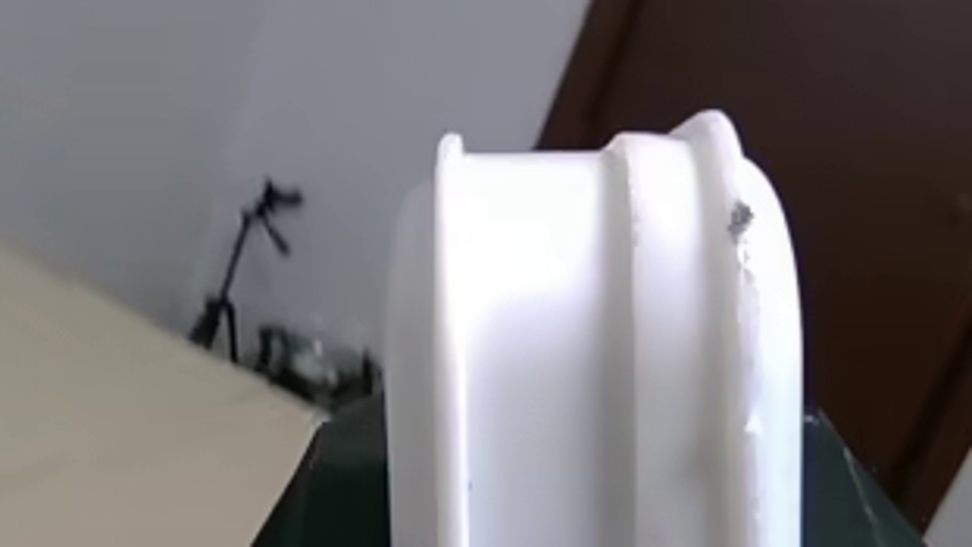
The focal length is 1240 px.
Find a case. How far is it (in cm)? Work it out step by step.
Location: (604, 529)
Opposite edges: (390, 531), (799, 512)
Apparent size = sqrt((799 - 390)**2 + (531 - 512)**2) = 409 px
Physical size ~ 2.8 cm
Depth = focal length * physical size / apparent size = 1240 * 2.8 / 409 = 8.5 cm
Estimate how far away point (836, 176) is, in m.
2.37
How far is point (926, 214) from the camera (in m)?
2.35
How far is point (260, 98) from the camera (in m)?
2.53
